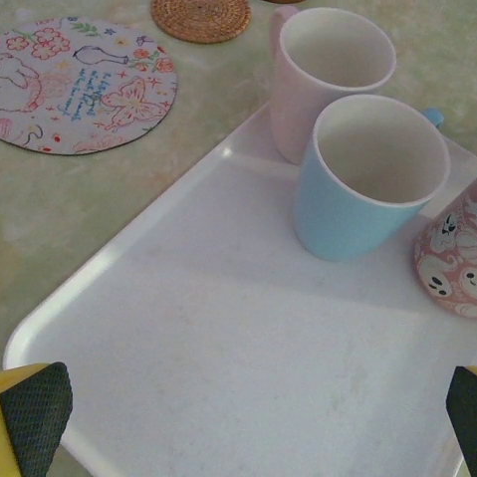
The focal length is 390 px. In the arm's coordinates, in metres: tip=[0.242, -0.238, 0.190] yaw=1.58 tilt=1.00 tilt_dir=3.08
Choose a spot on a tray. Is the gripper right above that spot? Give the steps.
Tray: at (227, 353)
Going straight down, the gripper lands at: (227, 412)
Gap right in the picture ~ -0.002 m
Gap up in the picture ~ 0.037 m
Picture right, in the arm's axes = (cos(yaw), sin(yaw)) = (cos(1.58), sin(1.58)) = (-0.009, 1.000)
Picture up, in the arm's axes = (-sin(yaw), cos(yaw)) = (-1.000, -0.009)
Move = gap right * picture right + gap up * picture up = -0.002 * (-0.009, 1.000) + 0.037 * (-1.000, -0.009) = (-0.037, -0.002) m
Target = tip + move = (0.242, -0.238) + (-0.037, -0.002) = (0.205, -0.240) m
Distance to move = sqrt((-0.037)**2 + (-0.002)**2) = 0.037 m
Lined up (within 0.02 m)? 0.037 >= 0.02, so no
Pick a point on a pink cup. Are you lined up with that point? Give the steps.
Pink cup: at (334, 54)
Going straight down, the gripper lands at: (227, 412)
Gap right in the picture ~ 0.067 m
Gap up in the picture ~ 0.249 m
Picture right, in the arm's axes = (cos(yaw), sin(yaw)) = (cos(1.58), sin(1.58)) = (-0.009, 1.000)
Picture up, in the arm's axes = (-sin(yaw), cos(yaw)) = (-1.000, -0.009)
Move = gap right * picture right + gap up * picture up = 0.067 * (-0.009, 1.000) + 0.249 * (-1.000, -0.009) = (-0.250, 0.065) m
Target = tip + move = (0.242, -0.238) + (-0.250, 0.065) = (-0.008, -0.173) m
Distance to move = sqrt((-0.250)**2 + 0.065**2) = 0.258 m
Lined up (within 0.02 m)? 0.258 >= 0.02, so no
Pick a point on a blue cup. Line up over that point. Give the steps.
Blue cup: at (375, 163)
Going straight down, the gripper lands at: (227, 412)
Gap right in the picture ~ 0.097 m
Gap up in the picture ~ 0.162 m
Picture right, in the arm's axes = (cos(yaw), sin(yaw)) = (cos(1.58), sin(1.58)) = (-0.009, 1.000)
Picture up, in the arm's axes = (-sin(yaw), cos(yaw)) = (-1.000, -0.009)
Move = gap right * picture right + gap up * picture up = 0.097 * (-0.009, 1.000) + 0.162 * (-1.000, -0.009) = (-0.163, 0.096) m
Target = tip + move = (0.242, -0.238) + (-0.163, 0.096) = (0.079, -0.142) m
Distance to move = sqrt((-0.163)**2 + 0.096**2) = 0.189 m
Lined up already (within 0.02 m)? 0.189 >= 0.02, so no
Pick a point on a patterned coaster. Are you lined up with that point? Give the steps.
Patterned coaster: at (68, 86)
Going straight down, the gripper lands at: (227, 412)
Gap right in the picture ~ -0.158 m
Gap up in the picture ~ 0.265 m
Picture right, in the arm's axes = (cos(yaw), sin(yaw)) = (cos(1.58), sin(1.58)) = (-0.009, 1.000)
Picture up, in the arm's axes = (-sin(yaw), cos(yaw)) = (-1.000, -0.009)
Move = gap right * picture right + gap up * picture up = -0.158 * (-0.009, 1.000) + 0.265 * (-1.000, -0.009) = (-0.264, -0.160) m
Target = tip + move = (0.242, -0.238) + (-0.264, -0.160) = (-0.022, -0.398) m
Distance to move = sqrt((-0.264)**2 + (-0.160)**2) = 0.309 m
Lined up (within 0.02 m)? 0.309 >= 0.02, so no
